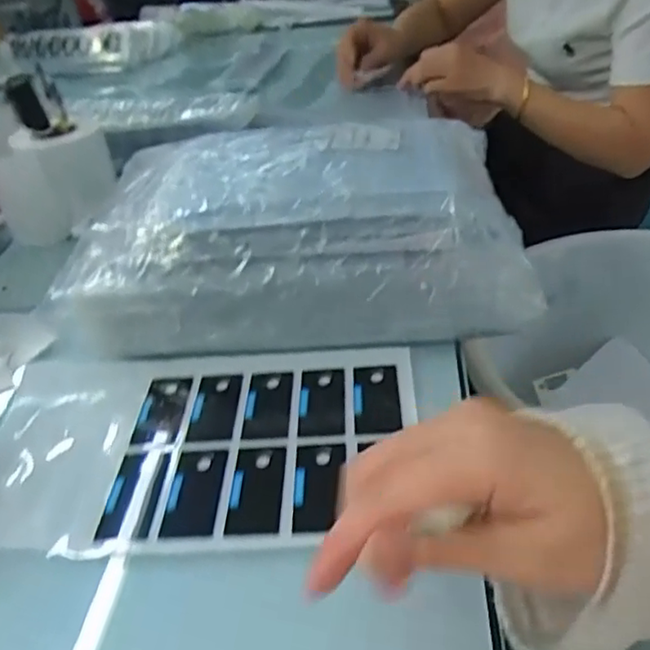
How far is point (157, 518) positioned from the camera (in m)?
0.324

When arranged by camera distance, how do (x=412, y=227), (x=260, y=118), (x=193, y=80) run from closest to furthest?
(x=412, y=227), (x=260, y=118), (x=193, y=80)

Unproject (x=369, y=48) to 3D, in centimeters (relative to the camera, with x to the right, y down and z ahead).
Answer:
(6.6, -41.0, 94.5)

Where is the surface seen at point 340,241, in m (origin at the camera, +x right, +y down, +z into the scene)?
(0.009, -0.051, 0.388)

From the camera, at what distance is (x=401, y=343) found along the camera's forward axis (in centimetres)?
41.8

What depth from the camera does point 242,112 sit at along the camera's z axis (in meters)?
0.648

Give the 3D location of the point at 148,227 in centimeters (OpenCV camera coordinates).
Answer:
(-11.0, -6.1, 39.8)

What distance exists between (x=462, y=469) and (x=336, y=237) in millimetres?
203

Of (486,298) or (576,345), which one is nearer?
(486,298)

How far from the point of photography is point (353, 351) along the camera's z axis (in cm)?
41.0

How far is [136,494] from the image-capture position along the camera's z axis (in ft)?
1.107

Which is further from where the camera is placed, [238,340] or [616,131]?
[616,131]

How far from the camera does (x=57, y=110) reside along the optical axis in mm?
590

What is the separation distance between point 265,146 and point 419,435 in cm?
29.6

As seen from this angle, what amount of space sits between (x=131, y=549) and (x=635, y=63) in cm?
79.2

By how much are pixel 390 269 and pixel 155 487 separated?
0.183 m

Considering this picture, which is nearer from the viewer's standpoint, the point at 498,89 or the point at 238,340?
the point at 238,340

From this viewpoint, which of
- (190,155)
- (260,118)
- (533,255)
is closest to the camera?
(190,155)

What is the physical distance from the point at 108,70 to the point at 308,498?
103.4 centimetres

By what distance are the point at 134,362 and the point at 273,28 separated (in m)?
1.198

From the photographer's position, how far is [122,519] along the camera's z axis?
326 millimetres

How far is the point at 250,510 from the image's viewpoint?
32.4cm

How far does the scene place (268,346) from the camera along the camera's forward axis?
16.48 inches
